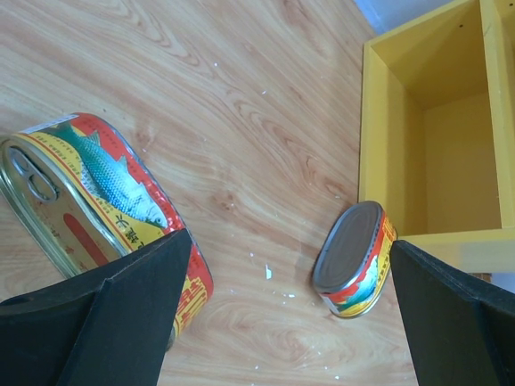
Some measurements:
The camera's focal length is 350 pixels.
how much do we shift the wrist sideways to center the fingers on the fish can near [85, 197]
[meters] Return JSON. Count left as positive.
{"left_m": 0.099}
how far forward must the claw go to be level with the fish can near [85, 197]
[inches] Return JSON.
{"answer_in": 1.0}
